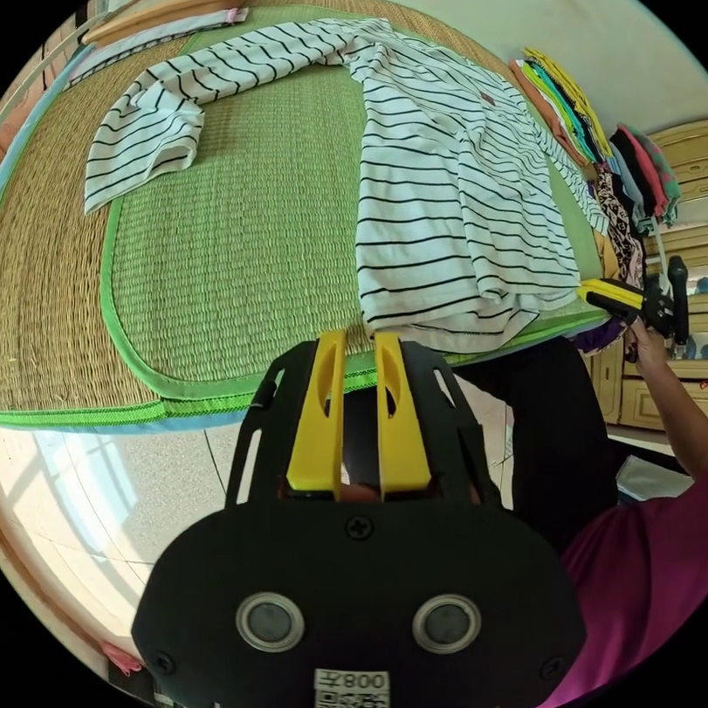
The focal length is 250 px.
Along the viewing direction, how far away is the spot at (299, 199) in millimetres? Answer in a sentence.
The spot at (299, 199) sits about 180 mm away.

Tell me the distance between the camera and the spot at (439, 164). In millimetres, please. Answer in a sentence.
The camera is 221 mm from the spot at (439, 164).

For this image, determine the depth of the spot at (381, 290). In millimetres, please. Tell me briefly.
Approximately 197 mm.

Say the depth of the spot at (405, 234). In millimetres, please. Tell me briefly.
208 mm, roughly.

Depth of the spot at (474, 253) from the viewer in millimetres? Tell me briefly.
Somewhere near 226 mm.

What's the depth of the spot at (354, 166) in this frame in millimetres? Tell me briefly.
198 mm, roughly.

How far off is the spot at (439, 164) from the spot at (375, 292) in millimetres? Tell me briefly.
Approximately 189 mm.

